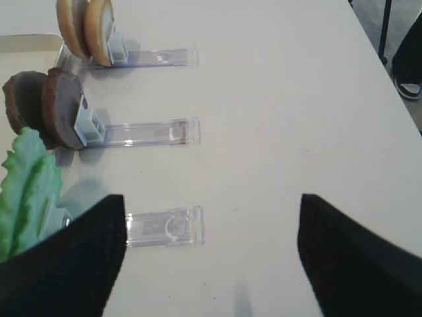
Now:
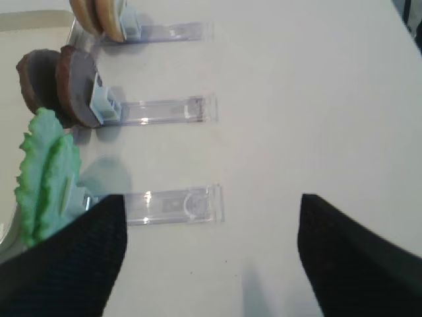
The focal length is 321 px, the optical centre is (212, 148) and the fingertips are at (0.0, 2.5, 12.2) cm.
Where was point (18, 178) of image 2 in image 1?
out of view
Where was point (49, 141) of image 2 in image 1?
[32, 160]
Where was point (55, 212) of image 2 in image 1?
[33, 232]
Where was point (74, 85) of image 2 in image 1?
[60, 106]
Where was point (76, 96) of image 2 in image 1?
[61, 117]
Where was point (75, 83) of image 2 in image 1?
[60, 104]
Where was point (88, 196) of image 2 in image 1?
[68, 218]
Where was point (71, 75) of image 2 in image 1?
[57, 97]
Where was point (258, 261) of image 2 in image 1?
[240, 282]
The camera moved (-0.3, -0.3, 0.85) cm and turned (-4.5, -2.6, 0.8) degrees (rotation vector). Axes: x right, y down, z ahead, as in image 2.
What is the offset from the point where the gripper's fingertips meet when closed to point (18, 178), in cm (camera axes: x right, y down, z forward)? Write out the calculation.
Match in image 1: out of view, so can't triangulate
Depth ≈ 21.9 cm
Right of the camera = (x − centre x) × depth ÷ focal length = (18 − 212) × 21.9 ÷ 321 = -13.2 cm
Down from the camera = (y − centre y) × depth ÷ focal length = (178 − 148) × 21.9 ÷ 321 = 2.0 cm
From the fingertips = (right, down, depth) − fingertips = (-13.2, 2.0, 21.9) − (0.0, 2.5, 12.2) = (-13.2, -0.5, 9.7) cm
If I closed now, would that point be between the fingertips? no
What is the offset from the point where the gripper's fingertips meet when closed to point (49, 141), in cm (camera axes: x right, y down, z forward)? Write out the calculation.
Match in image 1: (32, 160)
Lens distortion: small
With the camera's turn undone = (32, 160) rotated by (4.5, 2.6, -0.8) degrees = (51, 137)
Disparity in y = 137 − 141 = -4 px, too small to triangulate
Depth ≈ 25.6 cm
Right of the camera = (x − centre x) × depth ÷ focal length = (49 − 212) × 25.6 ÷ 321 = -13.0 cm
Down from the camera = (y − centre y) × depth ÷ focal length = (141 − 148) × 25.6 ÷ 321 = -0.6 cm
From the fingertips = (right, down, depth) − fingertips = (-13.0, -0.6, 25.6) − (0.0, 2.5, 12.2) = (-13.0, -3.1, 13.4) cm
If I closed now, would that point be between the fingertips? no
